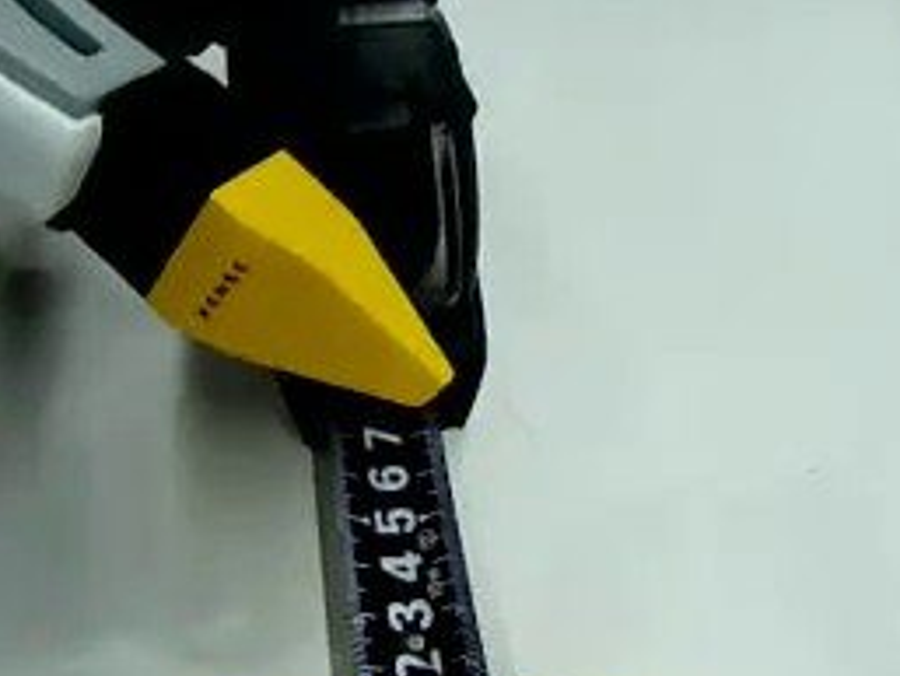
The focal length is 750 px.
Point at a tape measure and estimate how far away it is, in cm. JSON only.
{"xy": [407, 642], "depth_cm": 12.1}
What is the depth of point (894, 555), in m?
0.14
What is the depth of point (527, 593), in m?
0.14
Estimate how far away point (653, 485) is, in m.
0.15
